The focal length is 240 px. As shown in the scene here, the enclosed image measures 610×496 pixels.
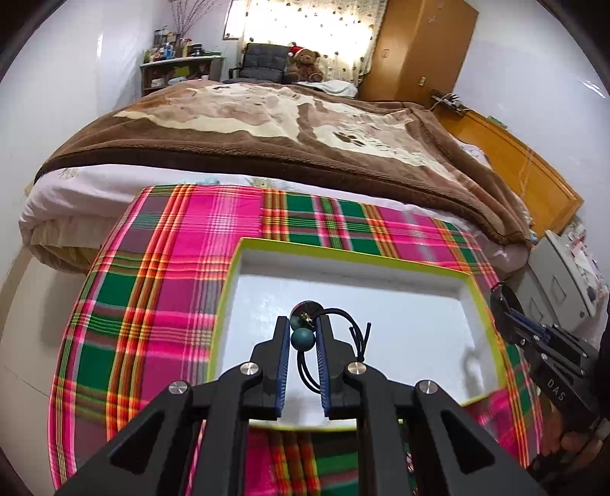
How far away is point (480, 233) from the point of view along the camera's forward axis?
526 millimetres

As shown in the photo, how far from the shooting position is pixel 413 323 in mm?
217

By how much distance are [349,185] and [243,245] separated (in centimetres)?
30.8

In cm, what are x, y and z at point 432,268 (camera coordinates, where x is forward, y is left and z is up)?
(23.5, -14.8, -0.7)

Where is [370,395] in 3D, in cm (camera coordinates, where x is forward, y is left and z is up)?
(6.2, -2.1, -4.1)

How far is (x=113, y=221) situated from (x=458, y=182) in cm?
113.6

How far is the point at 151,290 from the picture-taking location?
182 mm

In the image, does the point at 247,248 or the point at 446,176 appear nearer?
the point at 247,248

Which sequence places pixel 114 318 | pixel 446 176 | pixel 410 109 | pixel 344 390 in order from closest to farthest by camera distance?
pixel 344 390 → pixel 114 318 → pixel 446 176 → pixel 410 109

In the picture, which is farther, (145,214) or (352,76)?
(352,76)

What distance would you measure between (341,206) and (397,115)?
147.3 centimetres

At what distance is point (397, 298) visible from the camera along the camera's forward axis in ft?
0.766

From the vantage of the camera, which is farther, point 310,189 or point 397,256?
point 310,189

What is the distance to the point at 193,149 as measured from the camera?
37.8 centimetres

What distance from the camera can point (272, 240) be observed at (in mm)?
208

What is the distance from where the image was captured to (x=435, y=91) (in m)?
1.301

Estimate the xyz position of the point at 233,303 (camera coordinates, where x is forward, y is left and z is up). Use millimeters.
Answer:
(192, 58, -35)

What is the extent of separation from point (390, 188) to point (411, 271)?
0.931 ft

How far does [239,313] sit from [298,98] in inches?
49.85

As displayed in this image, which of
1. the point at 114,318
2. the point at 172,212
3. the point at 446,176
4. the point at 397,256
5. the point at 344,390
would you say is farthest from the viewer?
the point at 446,176

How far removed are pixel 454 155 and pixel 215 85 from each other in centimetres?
146.0

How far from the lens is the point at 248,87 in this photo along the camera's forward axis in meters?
1.103

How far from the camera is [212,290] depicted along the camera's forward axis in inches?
7.81
